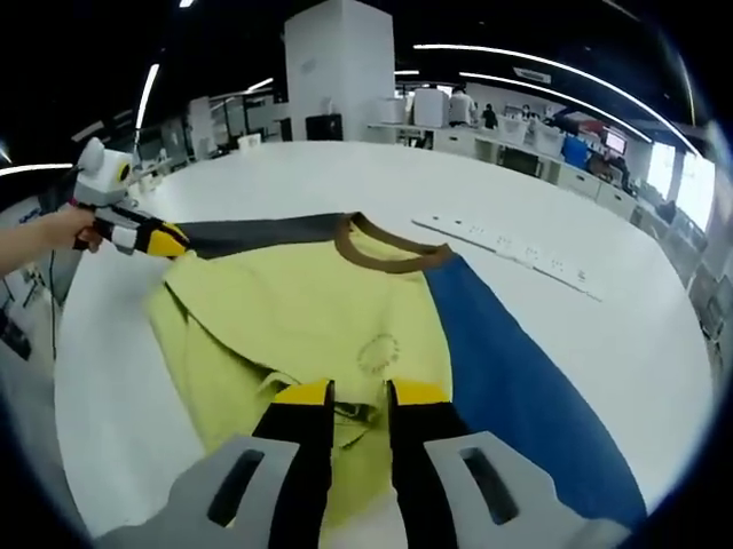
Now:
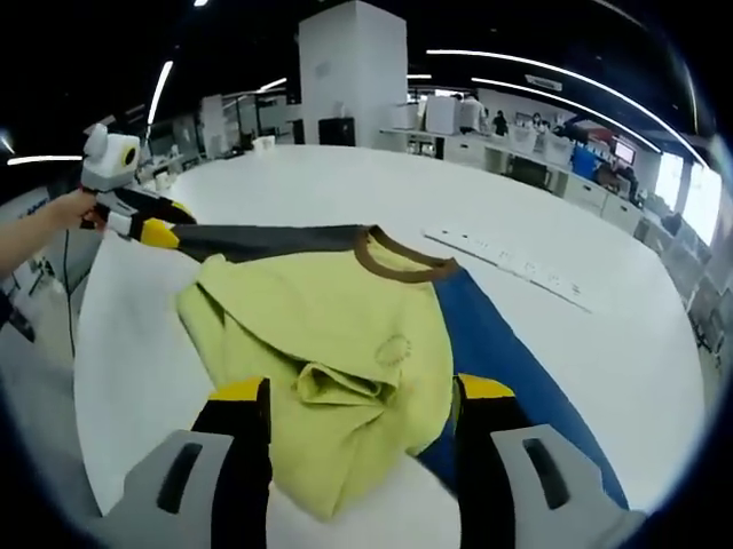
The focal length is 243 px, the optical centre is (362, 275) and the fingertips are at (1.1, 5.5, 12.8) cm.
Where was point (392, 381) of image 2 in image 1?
[370, 400]
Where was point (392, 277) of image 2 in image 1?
[376, 267]
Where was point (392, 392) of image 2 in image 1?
[374, 411]
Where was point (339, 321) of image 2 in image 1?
[314, 320]
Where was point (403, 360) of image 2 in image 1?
[389, 365]
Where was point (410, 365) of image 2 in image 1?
[398, 370]
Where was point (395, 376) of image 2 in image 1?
[378, 387]
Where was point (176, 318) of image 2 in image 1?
[147, 321]
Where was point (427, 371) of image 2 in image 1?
[420, 375]
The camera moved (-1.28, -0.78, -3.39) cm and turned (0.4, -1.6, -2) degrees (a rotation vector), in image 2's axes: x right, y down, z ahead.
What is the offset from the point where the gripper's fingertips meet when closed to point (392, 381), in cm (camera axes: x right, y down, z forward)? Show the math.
Same point in image 1: (370, 400)
Lens distortion: too large to triangulate
Estimated depth ≈ 16.0 cm
Right of the camera ≈ 2.1 cm
Down from the camera ≈ 7.5 cm
From the fingertips = (right, down, depth) − fingertips = (2.1, 7.5, 16.0) − (1.1, 5.5, 12.8) = (1.0, 2.0, 3.2) cm
Would the fingertips close on that exact spot? no
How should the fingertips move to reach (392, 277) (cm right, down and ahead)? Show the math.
Same point in image 1: (376, 267)
Lens distortion: small
With the camera's turn undone = (376, 267) rotated by (-0.4, 1.6, 2) degrees = (383, 269)
Shift in x = 383 − 392 = -9 px, too small to triangulate
Estimated depth ≈ 27.8 cm
Right of the camera = (x − centre x) × depth ÷ focal length = (392 − 362) × 27.8 ÷ 243 = 3.4 cm
Down from the camera = (y − centre y) × depth ÷ focal length = (277 − 275) × 27.8 ÷ 243 = 0.2 cm
From the fingertips = (right, down, depth) − fingertips = (3.4, 0.2, 27.8) − (1.1, 5.5, 12.8) = (2.3, -5.3, 15.0) cm
Would the fingertips close on that exact spot? no
